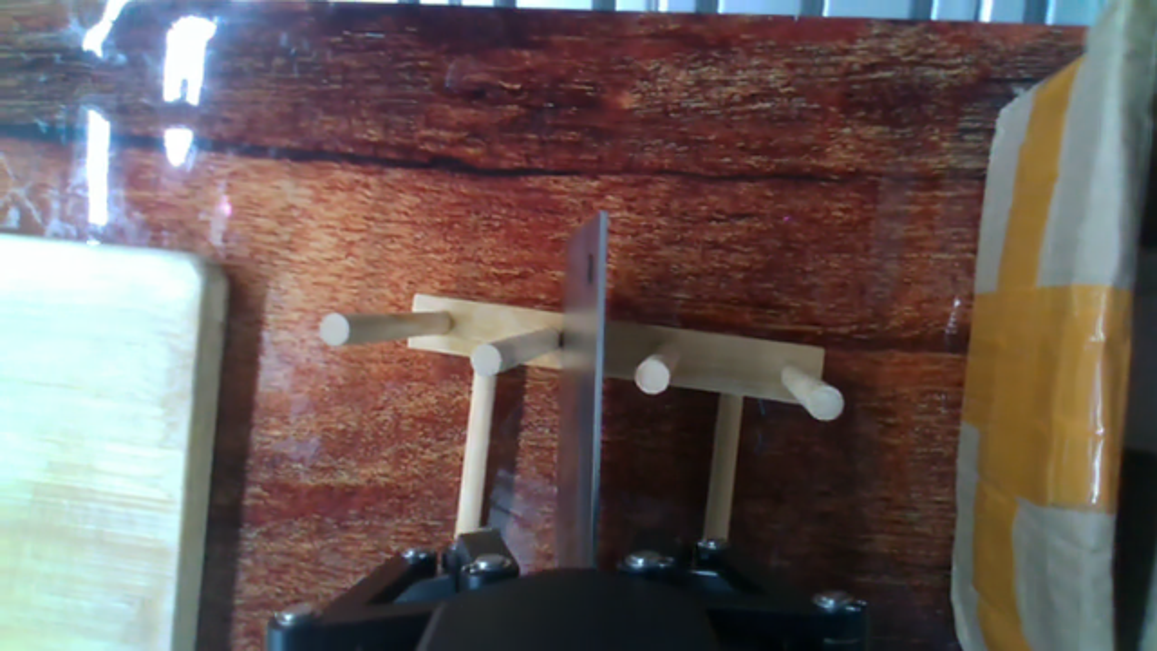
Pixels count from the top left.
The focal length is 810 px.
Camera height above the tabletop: 31.9 cm
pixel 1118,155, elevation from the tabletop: 12.7 cm
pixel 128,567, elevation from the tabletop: 1.6 cm
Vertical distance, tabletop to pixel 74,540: 1.6 cm
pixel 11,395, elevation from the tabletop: 1.7 cm
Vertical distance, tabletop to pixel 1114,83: 12.6 cm
